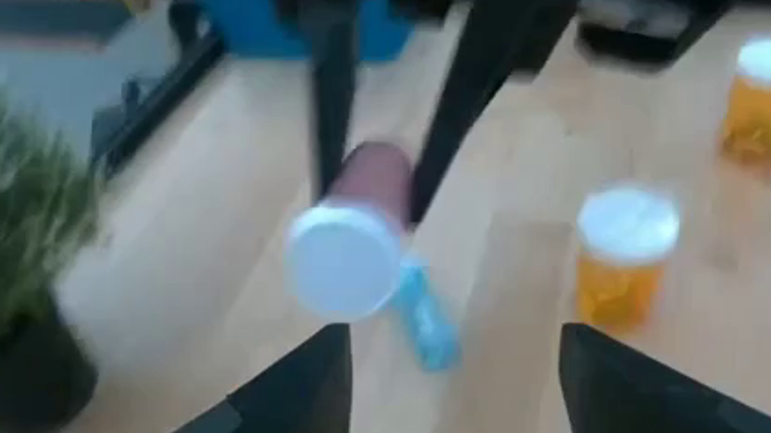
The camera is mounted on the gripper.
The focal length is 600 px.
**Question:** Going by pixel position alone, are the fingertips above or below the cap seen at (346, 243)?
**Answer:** The fingertips appear below the cap seen at (346, 243) in the photo.

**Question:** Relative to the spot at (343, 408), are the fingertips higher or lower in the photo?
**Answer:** In the photo, the fingertips appear higher than the spot at (343, 408).

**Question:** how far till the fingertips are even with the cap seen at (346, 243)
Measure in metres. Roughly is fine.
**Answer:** 0.03 metres in the pointing direction.

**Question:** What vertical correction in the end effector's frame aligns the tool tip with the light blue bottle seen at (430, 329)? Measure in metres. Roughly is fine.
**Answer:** It's 0.09 metres down.

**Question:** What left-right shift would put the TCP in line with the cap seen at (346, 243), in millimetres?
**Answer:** 23 millimetres to the left, more or less.

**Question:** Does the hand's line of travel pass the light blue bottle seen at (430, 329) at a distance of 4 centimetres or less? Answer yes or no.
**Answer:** no

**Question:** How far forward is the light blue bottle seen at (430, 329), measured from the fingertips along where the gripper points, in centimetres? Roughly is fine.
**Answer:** About 18 centimetres.

